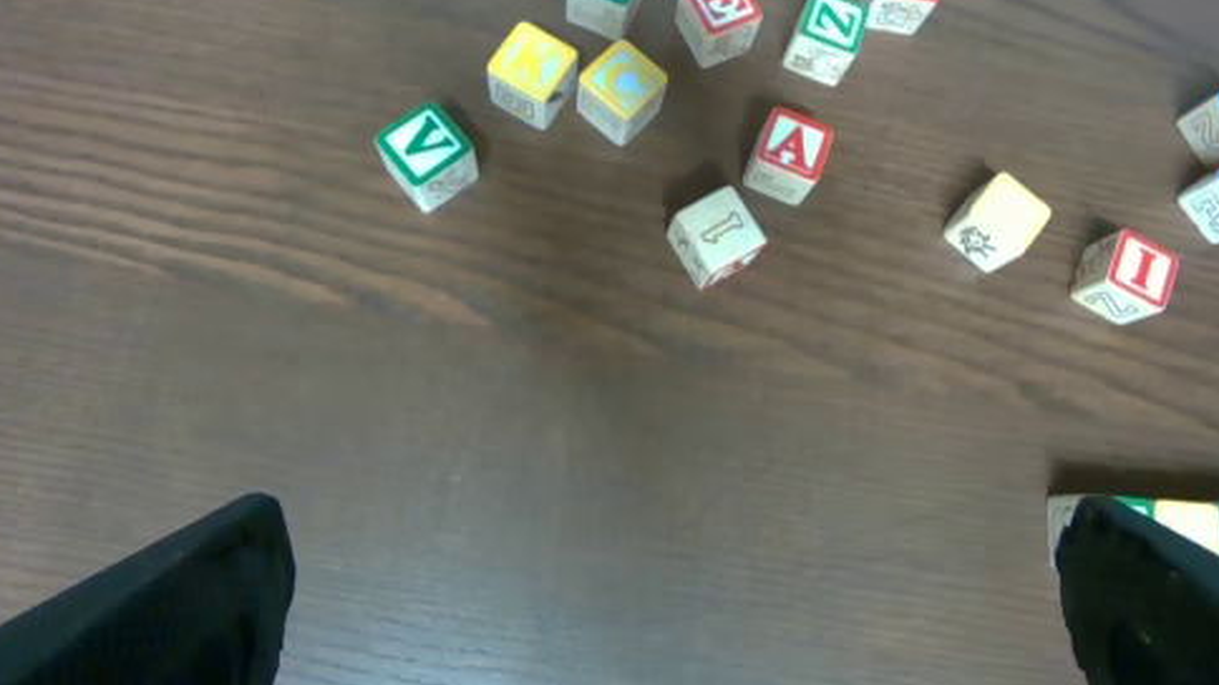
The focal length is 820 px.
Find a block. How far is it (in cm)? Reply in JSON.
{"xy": [716, 237], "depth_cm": 34.5}
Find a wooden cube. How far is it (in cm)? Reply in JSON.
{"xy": [996, 227], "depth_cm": 36.5}
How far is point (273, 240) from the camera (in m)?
0.35
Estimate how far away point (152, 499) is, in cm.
31.3
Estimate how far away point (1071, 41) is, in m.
0.44
